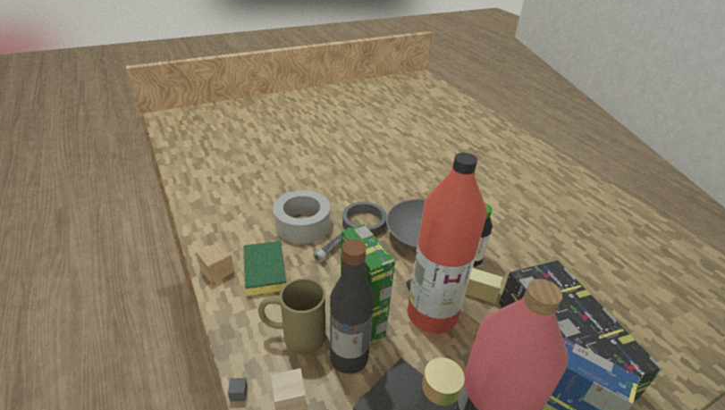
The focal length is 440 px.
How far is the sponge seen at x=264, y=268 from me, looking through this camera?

around 31.4 in

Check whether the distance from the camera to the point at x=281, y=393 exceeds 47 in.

no

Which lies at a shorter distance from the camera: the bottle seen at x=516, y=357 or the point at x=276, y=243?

the bottle seen at x=516, y=357

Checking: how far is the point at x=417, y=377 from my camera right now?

around 25.1 in

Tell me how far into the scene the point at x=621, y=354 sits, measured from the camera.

around 24.4 in

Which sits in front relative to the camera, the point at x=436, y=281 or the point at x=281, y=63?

the point at x=436, y=281

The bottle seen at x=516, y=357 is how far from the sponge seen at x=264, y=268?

around 19.7 in

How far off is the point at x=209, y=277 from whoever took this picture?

around 31.1 in

